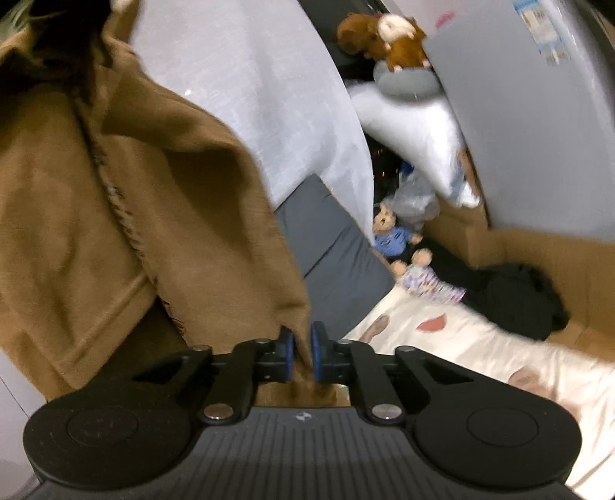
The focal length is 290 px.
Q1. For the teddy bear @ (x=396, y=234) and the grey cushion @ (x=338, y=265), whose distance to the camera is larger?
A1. the teddy bear

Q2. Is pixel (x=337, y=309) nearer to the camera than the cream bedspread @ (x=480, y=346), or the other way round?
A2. the cream bedspread @ (x=480, y=346)

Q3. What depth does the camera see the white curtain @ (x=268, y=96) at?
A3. 79.3 centimeters

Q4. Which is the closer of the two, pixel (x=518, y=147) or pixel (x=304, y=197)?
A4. pixel (x=518, y=147)

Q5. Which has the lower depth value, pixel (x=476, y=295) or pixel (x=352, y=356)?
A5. pixel (x=352, y=356)

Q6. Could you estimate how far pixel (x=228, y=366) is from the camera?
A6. 7.7 centimeters

